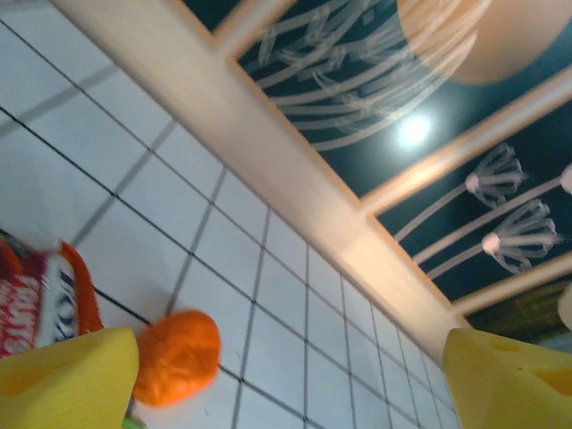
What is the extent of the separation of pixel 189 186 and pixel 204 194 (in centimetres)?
2.4

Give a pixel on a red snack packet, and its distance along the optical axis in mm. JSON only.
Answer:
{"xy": [36, 308], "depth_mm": 202}

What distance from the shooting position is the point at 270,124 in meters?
0.545

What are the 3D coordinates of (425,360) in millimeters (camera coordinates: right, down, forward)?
(317, 323, 787)

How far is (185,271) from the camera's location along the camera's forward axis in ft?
1.218

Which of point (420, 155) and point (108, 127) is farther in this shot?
point (420, 155)

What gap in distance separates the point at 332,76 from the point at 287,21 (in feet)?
0.312

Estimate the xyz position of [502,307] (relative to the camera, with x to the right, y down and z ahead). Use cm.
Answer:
(47.8, 19.8, 76.6)

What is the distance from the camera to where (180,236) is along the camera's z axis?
39.3cm

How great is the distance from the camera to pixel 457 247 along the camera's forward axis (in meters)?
0.675

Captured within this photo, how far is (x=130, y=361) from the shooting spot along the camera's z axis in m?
0.087

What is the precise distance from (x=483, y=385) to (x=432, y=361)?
0.854 metres

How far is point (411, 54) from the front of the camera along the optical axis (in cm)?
48.3

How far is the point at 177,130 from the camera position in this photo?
19.57 inches

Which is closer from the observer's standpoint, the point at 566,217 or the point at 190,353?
the point at 190,353

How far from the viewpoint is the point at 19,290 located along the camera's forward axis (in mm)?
200

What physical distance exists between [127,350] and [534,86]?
2.005ft

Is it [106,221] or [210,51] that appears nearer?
[106,221]
